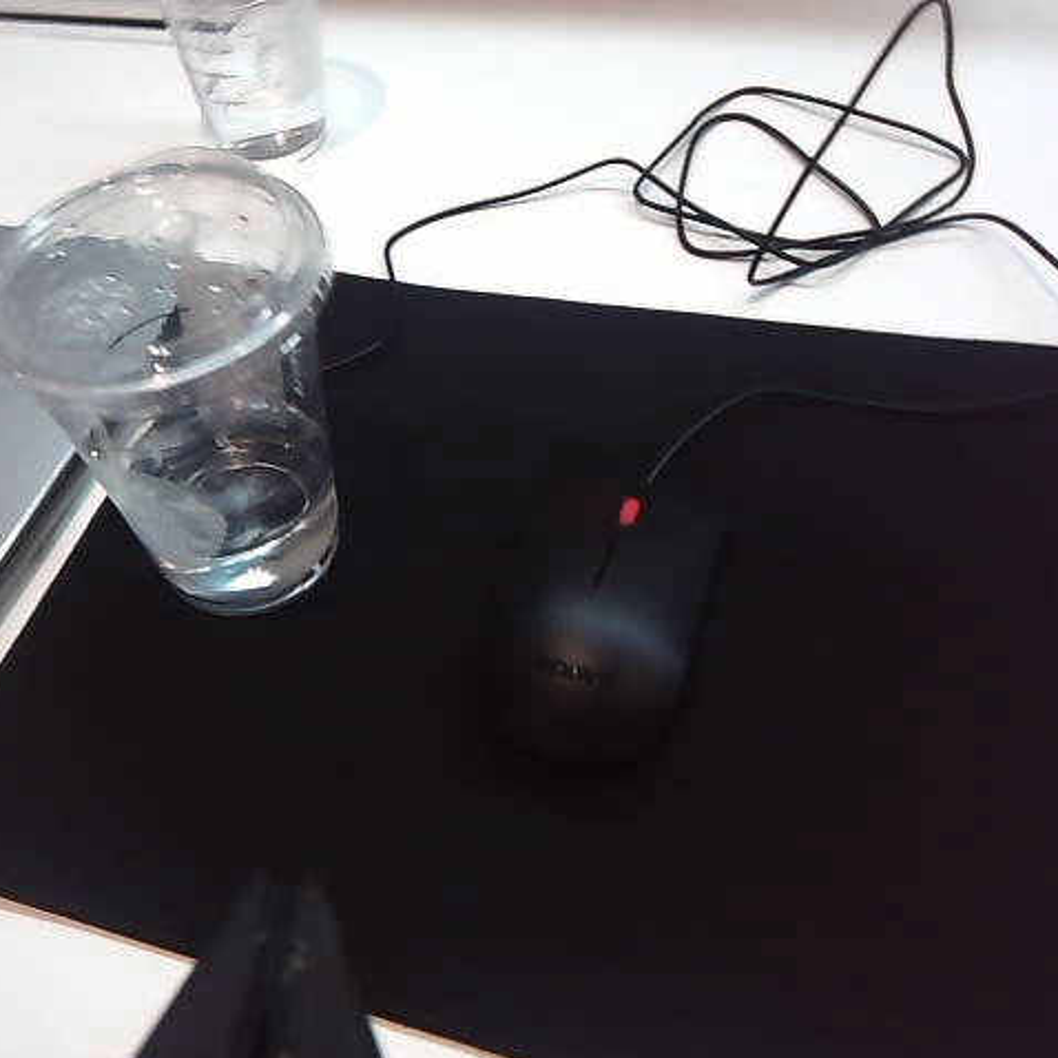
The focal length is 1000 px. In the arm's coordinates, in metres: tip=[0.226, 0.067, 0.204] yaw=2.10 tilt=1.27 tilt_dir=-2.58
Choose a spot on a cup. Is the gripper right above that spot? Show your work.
Cup: at (153, 304)
Going straight down, the gripper lands: below the picture
Gap right in the picture ≈ -0.064 m
Gap up in the picture ≈ 0.186 m
Picture right, in the arm's axes = (cos(yaw), sin(yaw)) = (cos(2.10), sin(2.10)) = (-0.505, 0.863)
Picture up, in the arm's axes = (-sin(yaw), cos(yaw)) = (-0.863, -0.505)
Move = gap right × picture right + gap up × picture up = -0.064 × (-0.505, 0.863) + 0.186 × (-0.863, -0.505) = (-0.128, -0.149) m
New position = tip + move = (0.226, 0.067) + (-0.128, -0.149) = (0.098, -0.082) m
Length of the move = √((-0.128)² + (-0.149)²) = 0.196 m
Lined up (within 0.02 m)? 0.196 ≥ 0.02, so no
